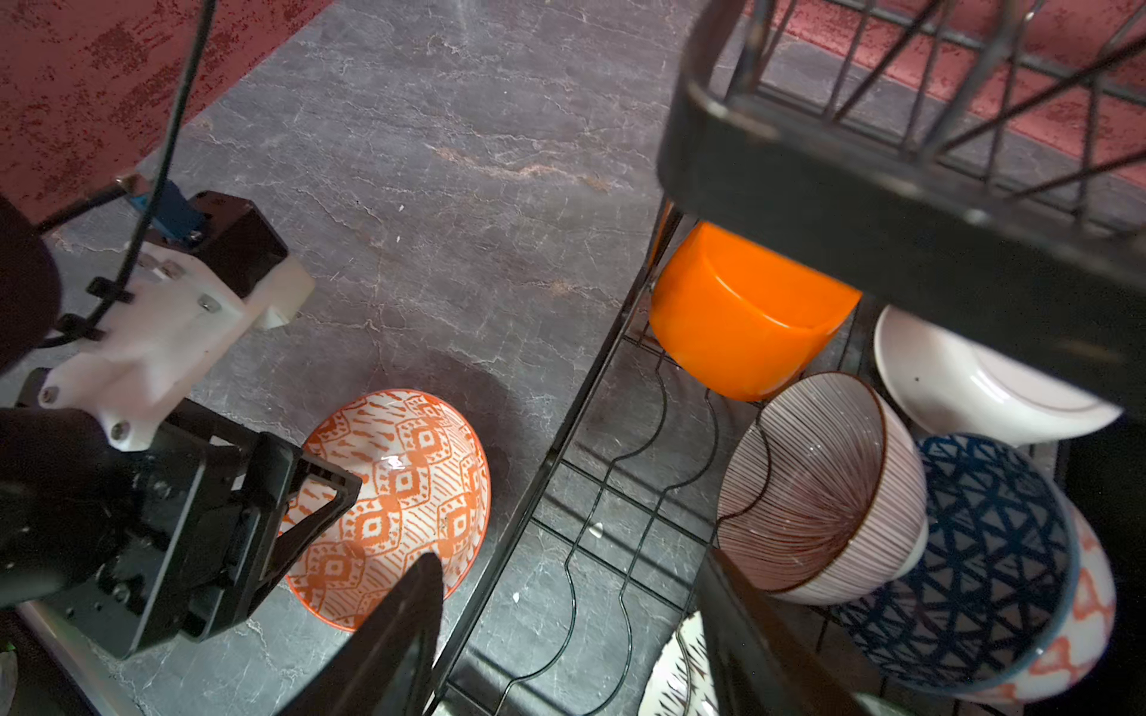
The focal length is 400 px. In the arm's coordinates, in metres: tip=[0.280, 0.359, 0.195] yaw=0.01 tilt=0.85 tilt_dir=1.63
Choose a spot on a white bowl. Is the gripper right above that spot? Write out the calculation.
White bowl: pixel (967, 384)
Going straight down, the gripper lands at: (581, 547)
Offset right in the picture: about 0.211 m
Offset up in the picture: about 0.080 m
Picture right, in the arm's axes = (cos(yaw), sin(yaw)) = (cos(0.01), sin(0.01)) = (1.000, 0.010)
Picture up, in the arm's axes = (-sin(yaw), cos(yaw)) = (-0.010, 1.000)
Move = offset right * picture right + offset up * picture up = 0.211 * (1.000, 0.010) + 0.080 * (-0.010, 1.000) = (0.210, 0.082) m
Goal = tip + move = (0.280, 0.359) + (0.210, 0.082) = (0.490, 0.441) m
Length of the move = sqrt(0.210^2 + 0.082^2) = 0.225 m
Lined up (within 0.02 m)? 0.225 >= 0.02, so no
